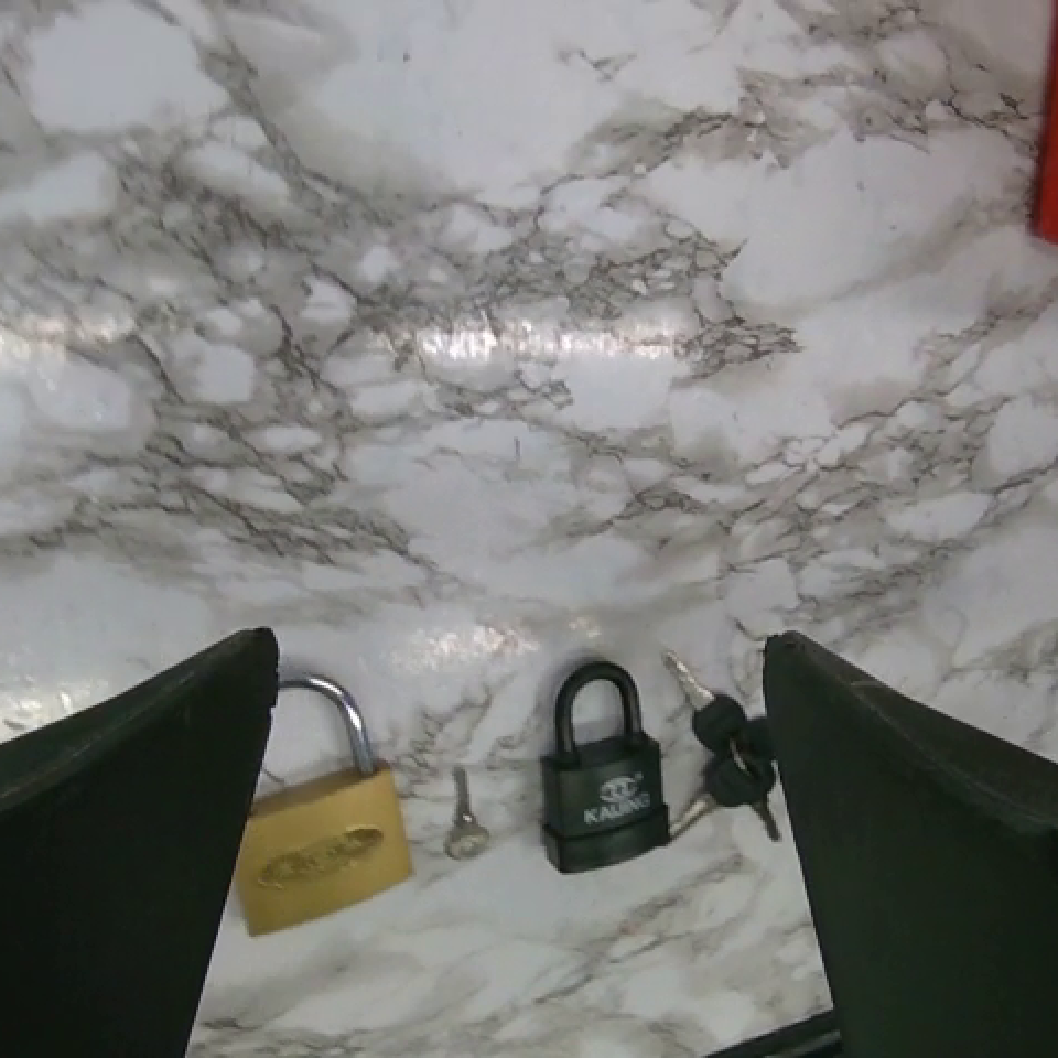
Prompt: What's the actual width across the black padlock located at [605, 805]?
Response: approximately 5.3 centimeters

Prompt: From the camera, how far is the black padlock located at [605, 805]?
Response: approximately 37.4 centimeters

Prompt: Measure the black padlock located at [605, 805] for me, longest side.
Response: approximately 9.0 centimeters

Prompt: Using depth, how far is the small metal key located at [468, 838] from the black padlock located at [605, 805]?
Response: approximately 6.2 centimeters

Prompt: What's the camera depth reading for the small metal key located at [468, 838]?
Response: approximately 37.9 centimeters

